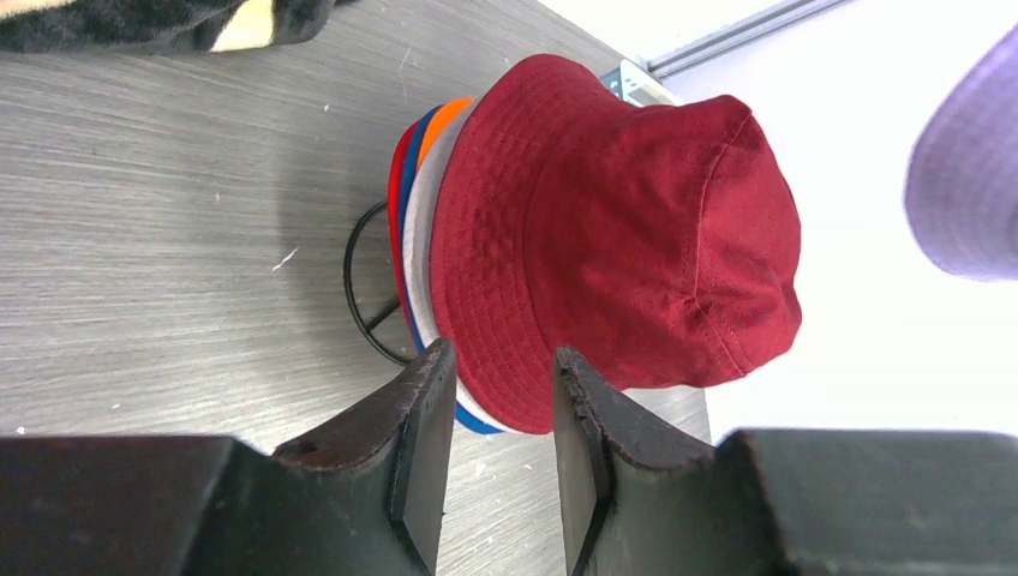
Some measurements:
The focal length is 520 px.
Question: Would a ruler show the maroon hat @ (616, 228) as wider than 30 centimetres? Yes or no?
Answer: no

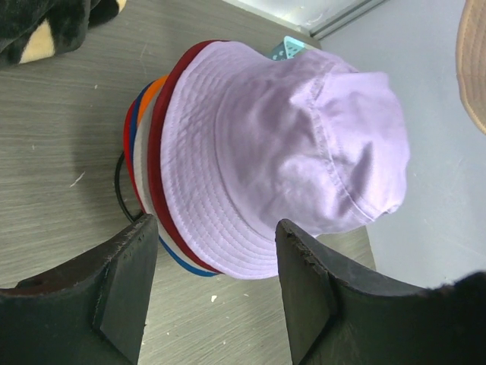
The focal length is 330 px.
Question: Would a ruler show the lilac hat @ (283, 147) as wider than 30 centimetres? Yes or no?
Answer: no

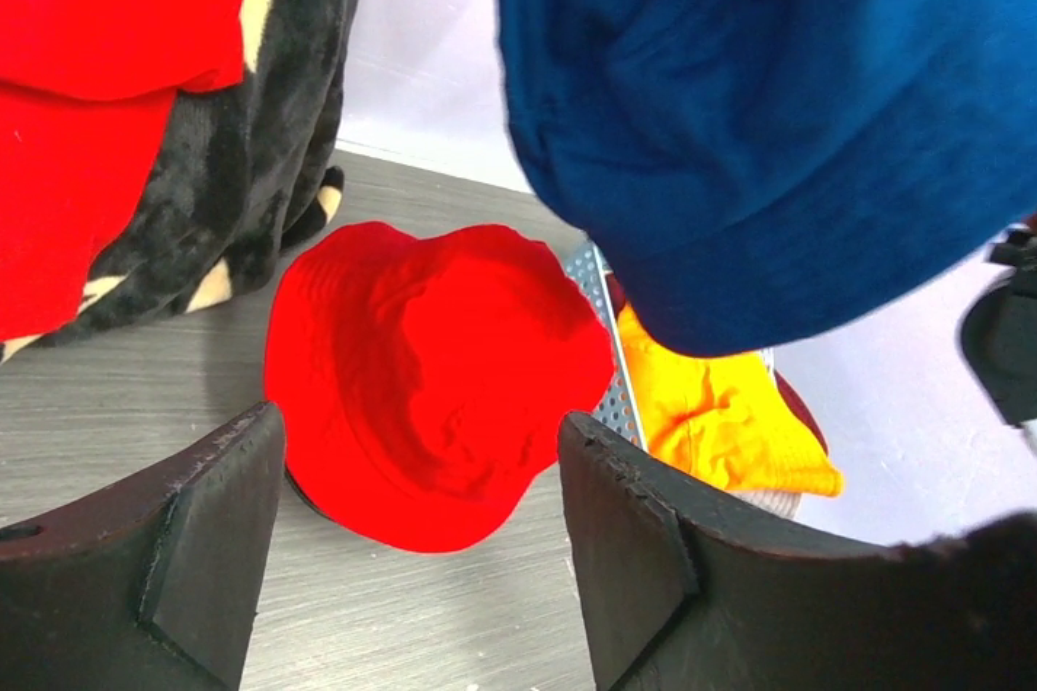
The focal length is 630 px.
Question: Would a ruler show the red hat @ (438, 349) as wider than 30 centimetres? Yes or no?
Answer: no

